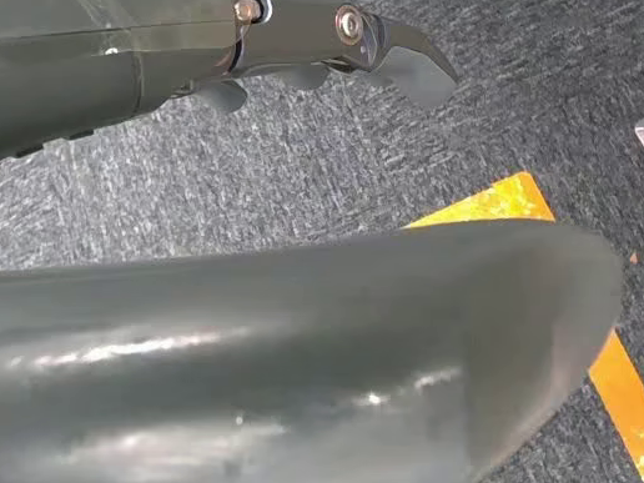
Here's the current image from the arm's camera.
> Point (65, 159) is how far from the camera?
104.3 cm
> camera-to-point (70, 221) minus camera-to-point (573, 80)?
22.9 cm
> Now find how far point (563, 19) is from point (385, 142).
32.0 cm
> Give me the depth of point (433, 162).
82.8 cm
